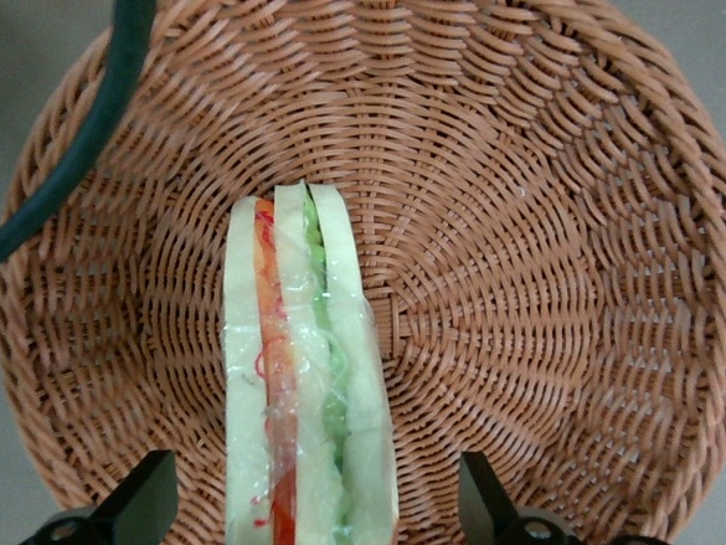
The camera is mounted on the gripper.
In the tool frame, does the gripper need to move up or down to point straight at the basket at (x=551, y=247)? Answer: up
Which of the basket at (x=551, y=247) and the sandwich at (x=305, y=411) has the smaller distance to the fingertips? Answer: sandwich
